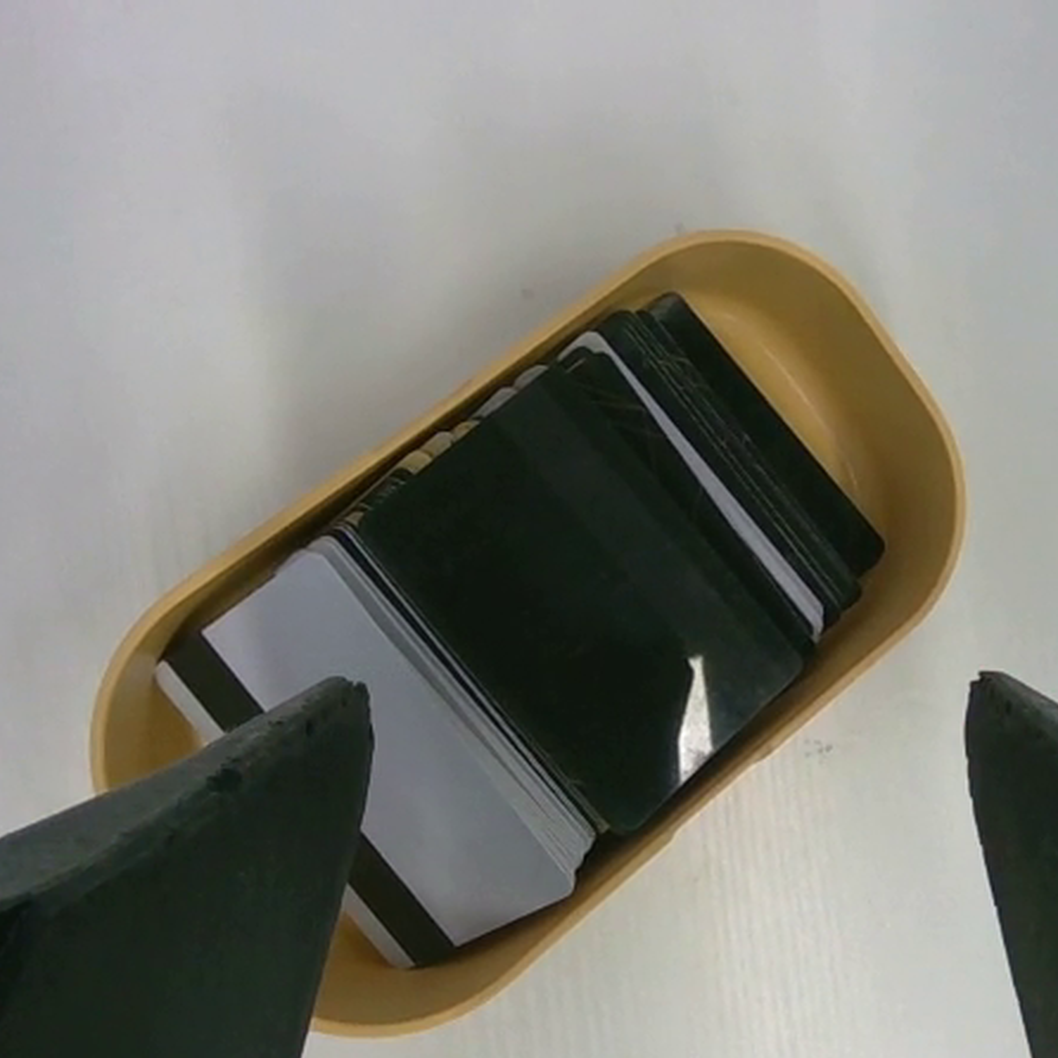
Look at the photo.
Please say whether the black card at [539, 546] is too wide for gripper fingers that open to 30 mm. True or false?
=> true
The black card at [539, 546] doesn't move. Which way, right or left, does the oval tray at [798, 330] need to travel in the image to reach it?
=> left
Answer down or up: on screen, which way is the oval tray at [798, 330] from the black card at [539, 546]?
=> up
